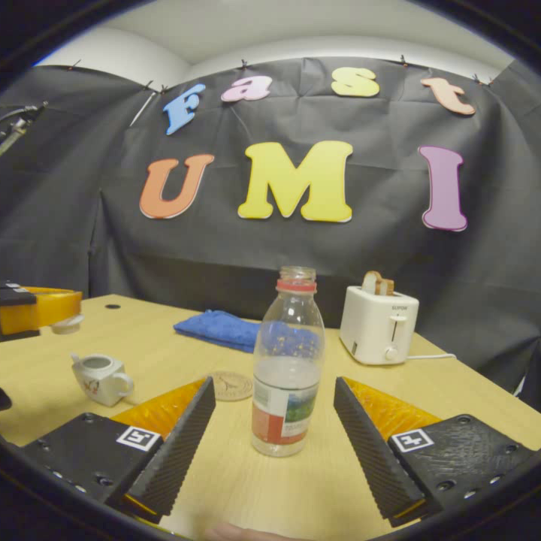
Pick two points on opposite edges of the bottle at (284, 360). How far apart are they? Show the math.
Physical size: about 5.8 cm
Endpoints: (255, 357), (322, 365)
Apparent size = sqrt((322 - 255)^2 + (365 - 357)^2) = 67 px
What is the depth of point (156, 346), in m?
0.49
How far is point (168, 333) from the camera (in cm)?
58.4
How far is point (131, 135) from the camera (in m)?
0.81
